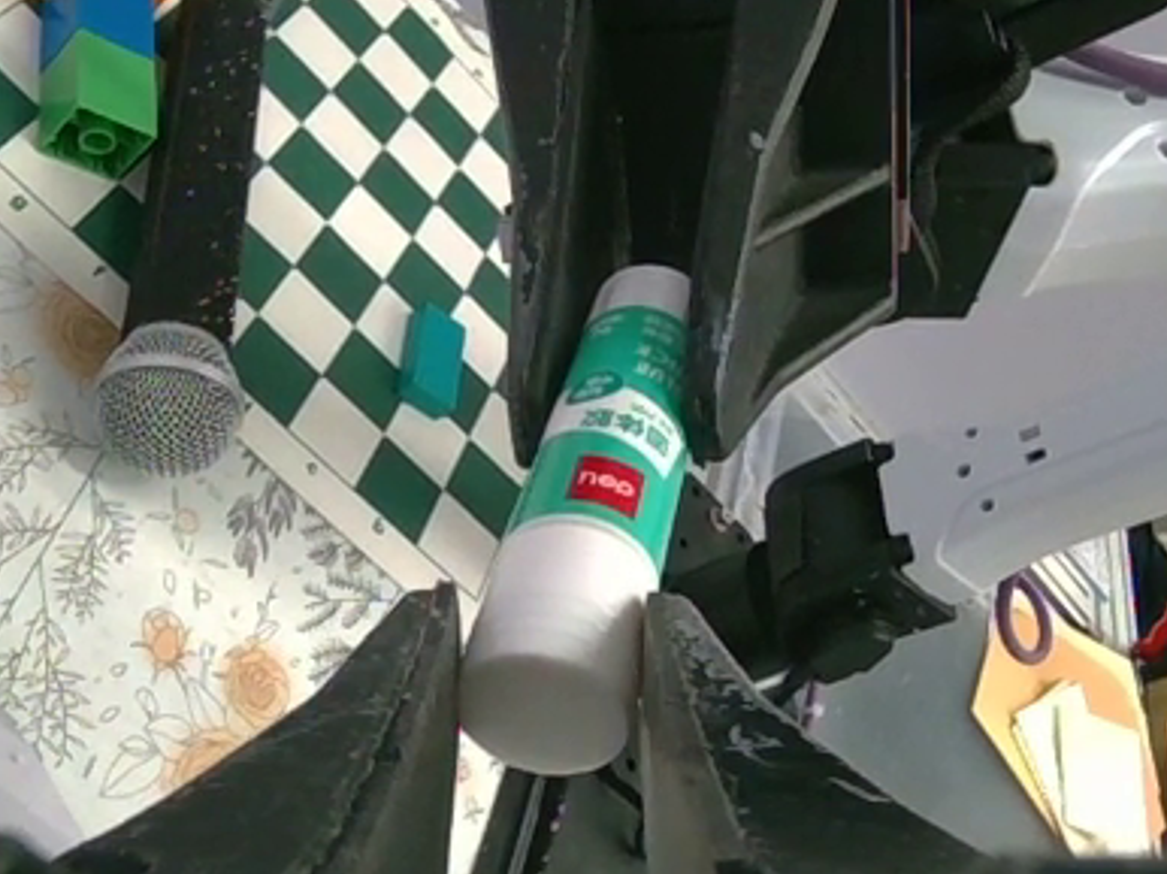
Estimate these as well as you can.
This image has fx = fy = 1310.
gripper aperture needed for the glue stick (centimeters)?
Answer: 1.8
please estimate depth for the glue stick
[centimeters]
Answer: 14.6
